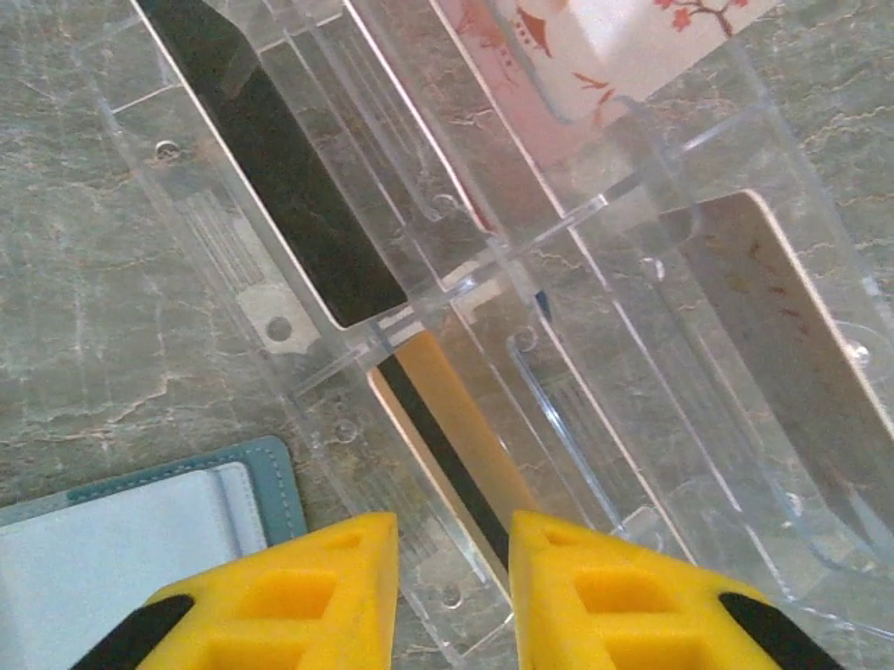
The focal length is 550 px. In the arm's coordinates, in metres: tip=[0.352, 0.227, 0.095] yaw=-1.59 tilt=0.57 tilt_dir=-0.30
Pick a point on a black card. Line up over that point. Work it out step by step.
Black card: at (280, 154)
Going straight down, the gripper lands at: (409, 465)
Gap right in the image ~ -0.042 m
Gap up in the image ~ 0.096 m
Image right, in the arm's axes = (cos(yaw), sin(yaw)) = (cos(-1.59), sin(-1.59)) = (-0.019, -1.000)
Image up, in the arm's axes = (-sin(yaw), cos(yaw)) = (1.000, -0.019)
Move = gap right * image right + gap up * image up = -0.042 * (-0.019, -1.000) + 0.096 * (1.000, -0.019) = (0.097, 0.040) m
New position = tip + move = (0.352, 0.227) + (0.097, 0.040) = (0.449, 0.267) m
Distance to move = sqrt(0.097**2 + 0.040**2) = 0.105 m
Lined up already (within 0.02 m)? 0.105 >= 0.02, so no
